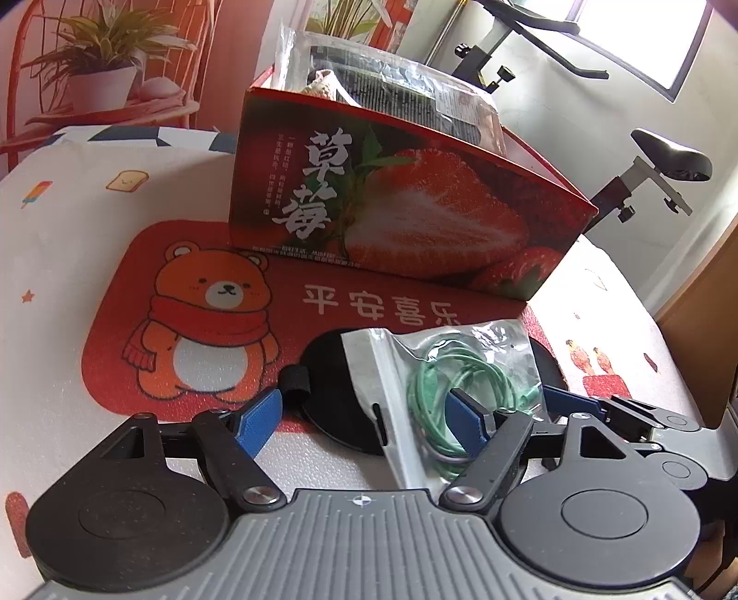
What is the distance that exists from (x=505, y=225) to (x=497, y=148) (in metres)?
0.150

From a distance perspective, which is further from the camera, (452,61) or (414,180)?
(452,61)

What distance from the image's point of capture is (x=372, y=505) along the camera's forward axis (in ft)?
0.190

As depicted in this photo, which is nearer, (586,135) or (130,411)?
(130,411)

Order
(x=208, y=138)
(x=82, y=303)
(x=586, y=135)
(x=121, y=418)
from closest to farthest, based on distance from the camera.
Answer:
(x=121, y=418), (x=82, y=303), (x=208, y=138), (x=586, y=135)

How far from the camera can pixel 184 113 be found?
1.860 ft

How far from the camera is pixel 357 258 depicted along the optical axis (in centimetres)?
28.0

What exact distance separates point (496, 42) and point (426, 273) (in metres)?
0.966

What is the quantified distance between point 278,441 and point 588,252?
0.629 metres

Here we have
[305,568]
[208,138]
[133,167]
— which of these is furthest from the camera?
[208,138]

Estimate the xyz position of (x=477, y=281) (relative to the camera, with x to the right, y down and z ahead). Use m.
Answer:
(0.109, -0.029, 0.312)

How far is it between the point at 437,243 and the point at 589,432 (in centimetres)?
21.4

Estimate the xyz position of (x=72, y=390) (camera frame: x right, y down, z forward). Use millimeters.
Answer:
(-170, 46, 144)

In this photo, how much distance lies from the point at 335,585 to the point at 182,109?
0.787m

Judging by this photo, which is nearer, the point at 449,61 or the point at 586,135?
the point at 586,135

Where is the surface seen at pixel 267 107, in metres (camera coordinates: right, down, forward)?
(-0.059, -0.126, 0.180)

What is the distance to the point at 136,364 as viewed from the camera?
0.173 metres

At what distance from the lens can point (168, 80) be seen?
481mm

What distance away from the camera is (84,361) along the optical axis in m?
0.158

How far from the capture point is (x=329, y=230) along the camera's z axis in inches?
10.10

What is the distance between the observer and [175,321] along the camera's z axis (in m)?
0.201

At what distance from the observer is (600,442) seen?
0.076m

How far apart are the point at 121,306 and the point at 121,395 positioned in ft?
0.221
